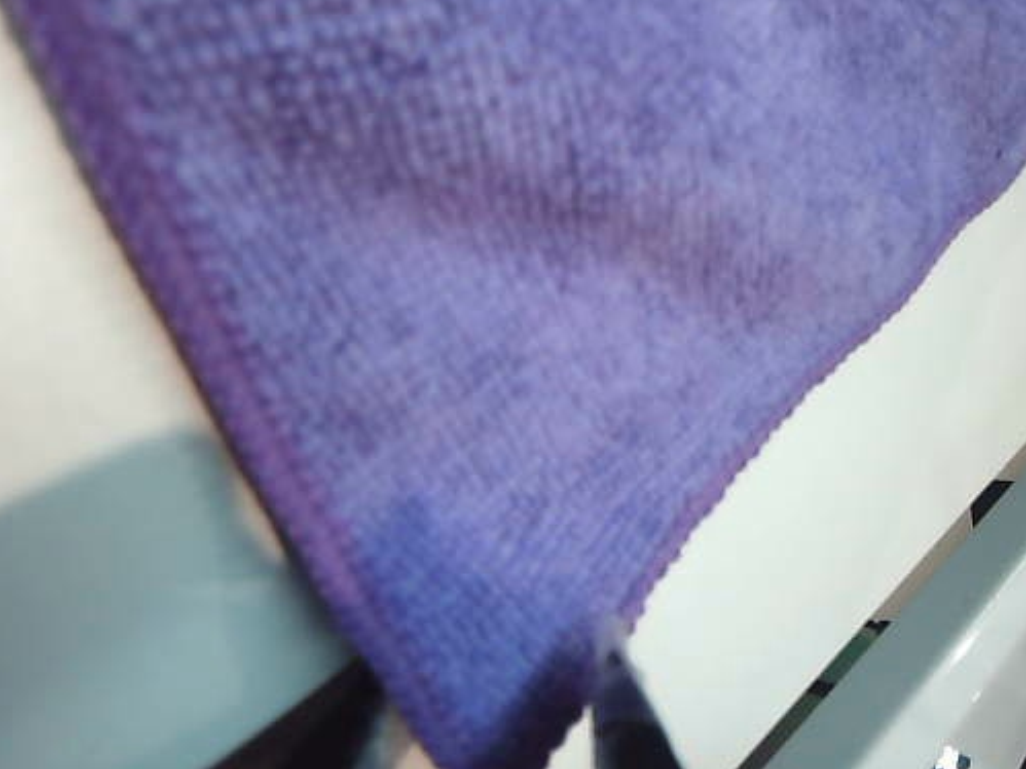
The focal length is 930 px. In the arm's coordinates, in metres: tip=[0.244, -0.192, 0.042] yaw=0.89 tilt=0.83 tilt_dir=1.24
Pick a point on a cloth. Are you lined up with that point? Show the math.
Cloth: at (515, 151)
Where the gripper would land if lowered vertically: (460, 659)
Offset right in the picture ~ 0.004 m
Offset up in the picture ~ 0.054 m
Picture right, in the arm's axes = (cos(yaw), sin(yaw)) = (cos(0.89), sin(0.89)) = (0.629, 0.777)
Picture up, in the arm's axes = (-sin(yaw), cos(yaw)) = (-0.777, 0.629)
Move = offset right * picture right + offset up * picture up = 0.004 * (0.629, 0.777) + 0.054 * (-0.777, 0.629) = (-0.039, 0.037) m
Goal = tip + move = (0.244, -0.192) + (-0.039, 0.037) = (0.205, -0.155) m
Length of the move = sqrt((-0.039)**2 + 0.037**2) = 0.054 m
Lined up (within 0.02 m)? 0.054 >= 0.02, so no
